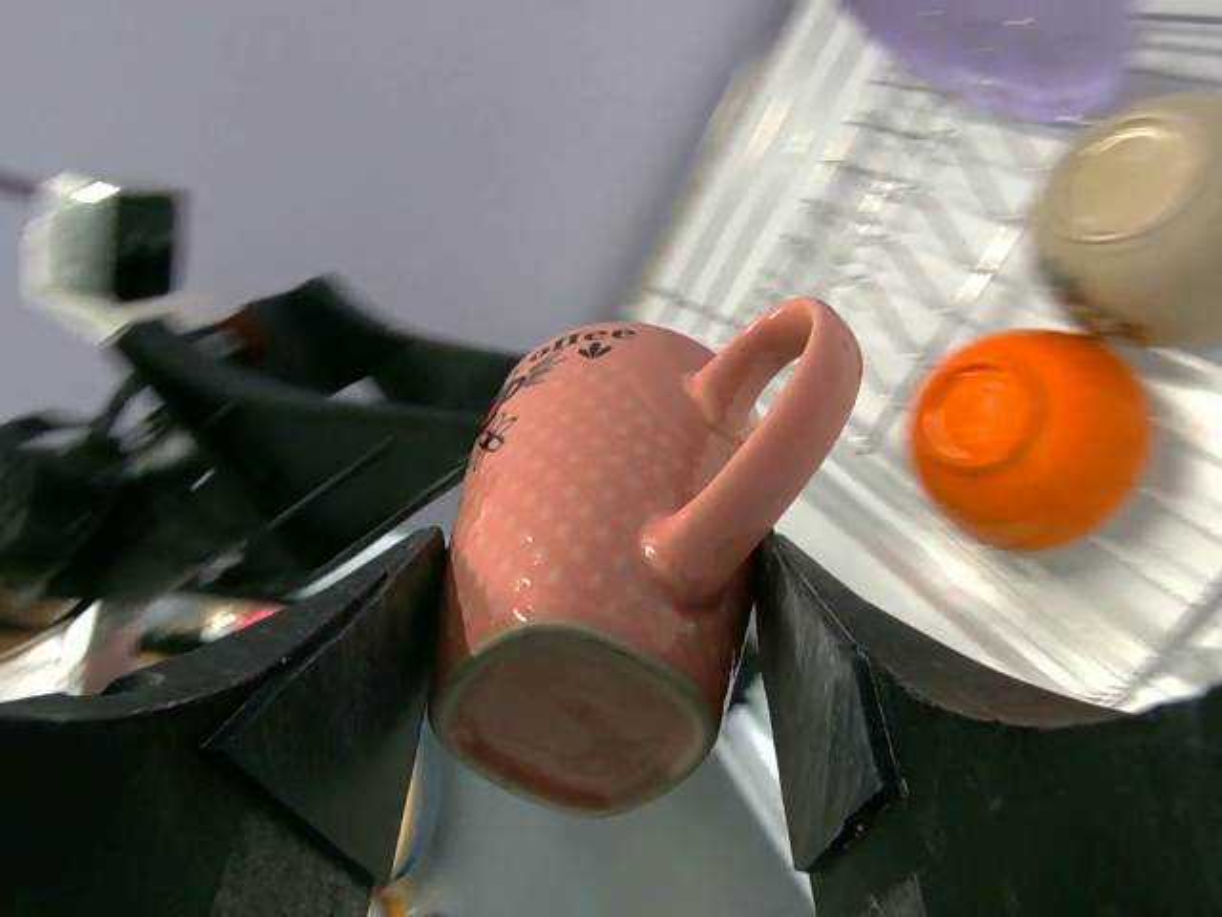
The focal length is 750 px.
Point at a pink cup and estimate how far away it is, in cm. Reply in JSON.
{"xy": [625, 488], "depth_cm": 12.5}
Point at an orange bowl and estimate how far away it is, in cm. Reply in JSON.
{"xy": [1033, 421], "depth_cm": 34.0}
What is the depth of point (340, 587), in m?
0.110
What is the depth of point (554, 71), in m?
0.635
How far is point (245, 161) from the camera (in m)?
0.577
